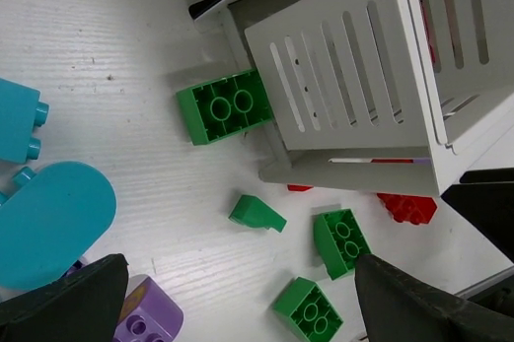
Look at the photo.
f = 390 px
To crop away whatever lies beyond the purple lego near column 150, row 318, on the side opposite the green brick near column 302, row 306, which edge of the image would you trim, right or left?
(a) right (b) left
b
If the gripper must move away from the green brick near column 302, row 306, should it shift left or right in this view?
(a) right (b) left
b
